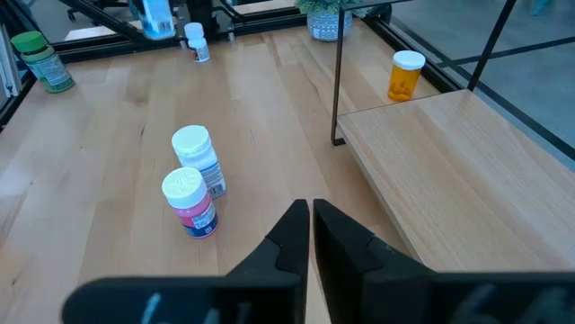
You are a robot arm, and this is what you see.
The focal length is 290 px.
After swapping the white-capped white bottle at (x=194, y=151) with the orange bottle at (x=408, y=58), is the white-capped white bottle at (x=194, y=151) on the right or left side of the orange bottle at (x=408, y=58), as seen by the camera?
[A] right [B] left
[A]
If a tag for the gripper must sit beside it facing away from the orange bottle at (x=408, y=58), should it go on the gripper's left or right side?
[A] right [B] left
[B]
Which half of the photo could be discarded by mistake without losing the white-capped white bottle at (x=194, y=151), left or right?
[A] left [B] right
[B]
